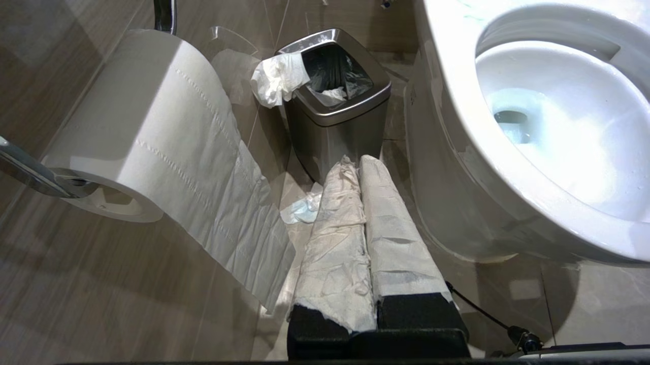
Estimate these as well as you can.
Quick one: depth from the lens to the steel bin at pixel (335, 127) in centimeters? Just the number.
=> 64.3
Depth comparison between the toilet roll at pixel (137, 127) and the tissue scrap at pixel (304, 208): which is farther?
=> tissue scrap
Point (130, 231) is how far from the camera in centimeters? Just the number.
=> 31.5
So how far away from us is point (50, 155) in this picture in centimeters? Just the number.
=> 16.6
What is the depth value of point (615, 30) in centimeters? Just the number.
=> 51.9
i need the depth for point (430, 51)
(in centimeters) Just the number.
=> 51.3
